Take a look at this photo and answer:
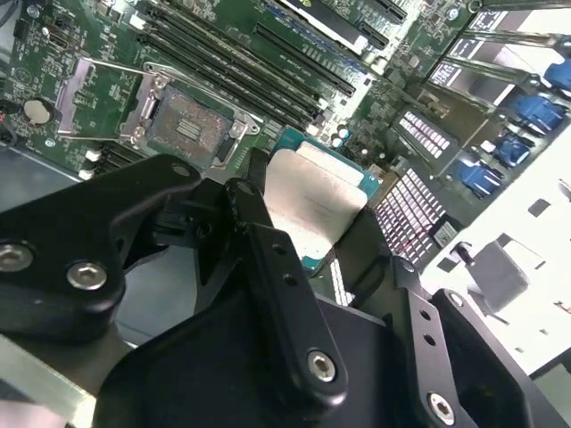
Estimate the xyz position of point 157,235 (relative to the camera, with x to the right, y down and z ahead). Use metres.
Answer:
(-0.036, 0.007, 0.100)

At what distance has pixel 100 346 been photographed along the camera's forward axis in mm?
61

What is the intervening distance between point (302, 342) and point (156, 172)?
62 millimetres

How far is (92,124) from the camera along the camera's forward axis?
300 millimetres

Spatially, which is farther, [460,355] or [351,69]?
[351,69]

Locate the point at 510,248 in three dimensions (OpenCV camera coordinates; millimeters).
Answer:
(233, 37, 360)

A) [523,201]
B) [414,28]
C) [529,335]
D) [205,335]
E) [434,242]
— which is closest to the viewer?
[205,335]

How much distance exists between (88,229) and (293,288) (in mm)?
43

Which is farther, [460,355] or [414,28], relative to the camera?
[414,28]

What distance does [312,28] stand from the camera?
203mm

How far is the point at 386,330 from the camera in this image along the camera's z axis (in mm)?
91

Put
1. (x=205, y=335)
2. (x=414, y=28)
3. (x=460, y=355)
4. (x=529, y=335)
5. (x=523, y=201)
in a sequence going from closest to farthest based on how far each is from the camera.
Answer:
(x=205, y=335) → (x=460, y=355) → (x=523, y=201) → (x=414, y=28) → (x=529, y=335)

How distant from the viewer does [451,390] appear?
73 millimetres

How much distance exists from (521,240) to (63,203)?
0.41 meters

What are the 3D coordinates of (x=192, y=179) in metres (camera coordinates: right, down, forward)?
(-0.027, -0.009, 0.103)

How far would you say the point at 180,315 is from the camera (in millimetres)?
268

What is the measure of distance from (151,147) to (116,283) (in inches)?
10.59

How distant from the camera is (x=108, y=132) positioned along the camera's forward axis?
303mm

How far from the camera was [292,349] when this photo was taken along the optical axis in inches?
2.42

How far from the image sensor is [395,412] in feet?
0.23

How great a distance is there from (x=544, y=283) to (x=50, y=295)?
486mm

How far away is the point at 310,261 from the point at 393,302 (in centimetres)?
6.0

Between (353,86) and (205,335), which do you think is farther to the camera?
(353,86)
